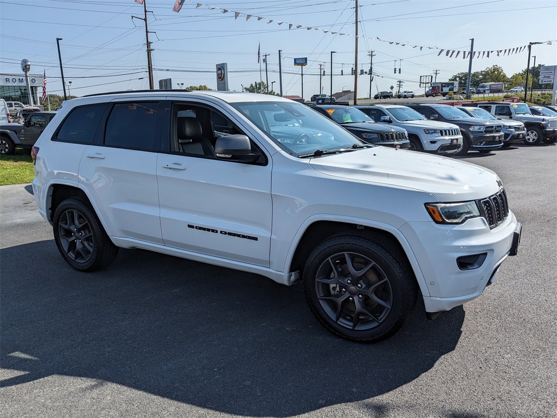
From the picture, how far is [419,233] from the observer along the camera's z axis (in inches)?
125

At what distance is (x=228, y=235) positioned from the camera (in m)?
3.93

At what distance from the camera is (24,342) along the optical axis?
3.67 m

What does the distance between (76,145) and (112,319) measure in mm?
2009

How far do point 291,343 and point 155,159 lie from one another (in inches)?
81.3

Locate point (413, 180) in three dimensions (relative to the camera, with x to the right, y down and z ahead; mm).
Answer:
(965, -201, 3369)

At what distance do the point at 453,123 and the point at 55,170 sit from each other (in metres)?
14.0

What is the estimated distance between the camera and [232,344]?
3594 millimetres

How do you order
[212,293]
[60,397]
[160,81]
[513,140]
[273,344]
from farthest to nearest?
[160,81], [513,140], [212,293], [273,344], [60,397]

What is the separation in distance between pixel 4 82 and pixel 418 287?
77.7m

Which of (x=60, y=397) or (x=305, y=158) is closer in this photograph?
(x=60, y=397)

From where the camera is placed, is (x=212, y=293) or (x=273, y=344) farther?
(x=212, y=293)

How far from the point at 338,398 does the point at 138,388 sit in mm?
1281

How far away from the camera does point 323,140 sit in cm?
439

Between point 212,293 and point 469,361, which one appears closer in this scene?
point 469,361

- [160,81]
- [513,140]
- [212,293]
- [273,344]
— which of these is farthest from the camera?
[160,81]

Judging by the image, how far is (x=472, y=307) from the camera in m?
4.15

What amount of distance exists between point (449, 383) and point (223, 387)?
4.79 feet

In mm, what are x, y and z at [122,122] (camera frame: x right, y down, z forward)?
(-1574, -876, 4750)

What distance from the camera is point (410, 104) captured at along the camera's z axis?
59.2 feet

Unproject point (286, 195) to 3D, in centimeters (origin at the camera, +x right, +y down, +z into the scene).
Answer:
(6, -11, 362)

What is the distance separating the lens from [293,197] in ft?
11.8

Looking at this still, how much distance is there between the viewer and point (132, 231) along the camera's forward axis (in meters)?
4.61
